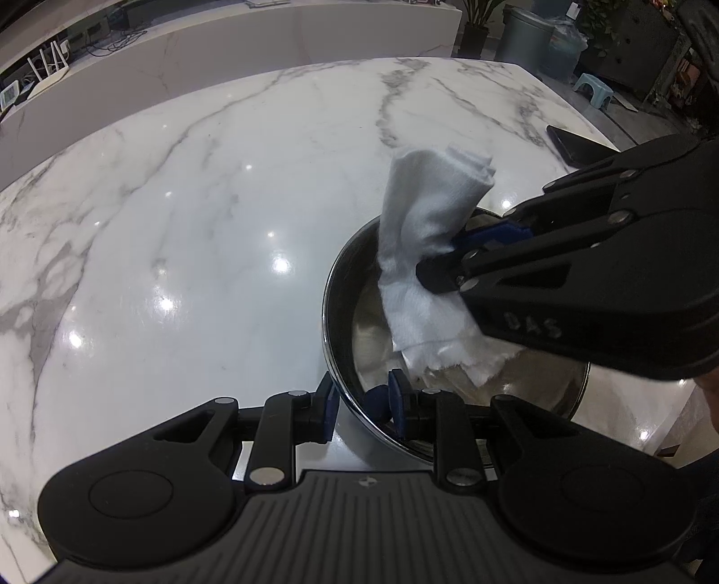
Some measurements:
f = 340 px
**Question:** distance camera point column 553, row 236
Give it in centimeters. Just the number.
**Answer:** 9.2

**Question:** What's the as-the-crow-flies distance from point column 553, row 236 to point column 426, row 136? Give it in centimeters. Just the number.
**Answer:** 26.5

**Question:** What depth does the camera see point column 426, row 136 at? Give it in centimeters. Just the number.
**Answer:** 31.2

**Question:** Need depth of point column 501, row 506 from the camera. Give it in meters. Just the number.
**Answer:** 0.049

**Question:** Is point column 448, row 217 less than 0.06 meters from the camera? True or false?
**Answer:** false

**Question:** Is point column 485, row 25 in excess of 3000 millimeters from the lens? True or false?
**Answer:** false

